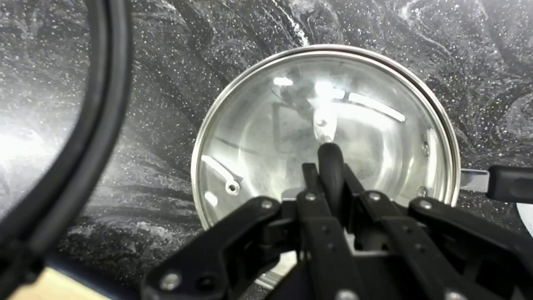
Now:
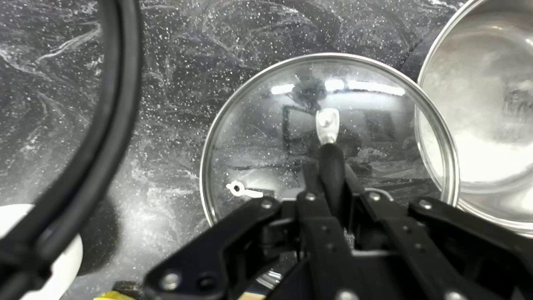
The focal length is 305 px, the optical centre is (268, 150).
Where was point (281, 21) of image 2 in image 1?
[157, 13]
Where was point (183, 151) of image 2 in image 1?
[33, 111]
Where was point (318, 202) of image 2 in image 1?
on the gripper
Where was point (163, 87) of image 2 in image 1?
[25, 39]
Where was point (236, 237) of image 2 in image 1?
on the gripper
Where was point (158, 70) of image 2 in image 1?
[24, 20]
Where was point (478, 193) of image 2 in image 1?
hidden
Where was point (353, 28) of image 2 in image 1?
[224, 44]
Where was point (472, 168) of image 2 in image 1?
hidden
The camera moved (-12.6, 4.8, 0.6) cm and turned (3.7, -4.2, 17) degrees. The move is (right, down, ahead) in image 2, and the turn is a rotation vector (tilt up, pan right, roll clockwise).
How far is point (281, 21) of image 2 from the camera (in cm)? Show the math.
Same point in image 1: (157, 13)
Lens distortion: small
Corrected for the turn = (157, 13) rotated by (-3.7, 4.2, -17) degrees = (153, 72)
Shift in x = 153 - 281 = -128 px
Pixels from centre = 153 - 268 = -115 px
Depth = (focal length * move right - pixels from centre * move ahead) / shift = (305 * (-12.6) - (-115) * 0.6) / (-128) = (-3843 - (-69)) / (-128) = -3774 / (-128) = 29.5 cm
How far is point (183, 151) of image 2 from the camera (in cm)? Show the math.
Same point in image 1: (33, 111)
Lens distortion: small
Corrected for the turn = (33, 111) rotated by (-3.7, 4.2, -17) degrees = (68, 196)
Shift in x = 68 - 183 = -115 px
Pixels from centre = 68 - 268 = -200 px
Depth = (focal length * move right - pixels from centre * move ahead) / shift = (305 * (-12.6) - (-200) * 0.6) / (-115) = (-3843 - (-120)) / (-115) = -3723 / (-115) = 32.4 cm
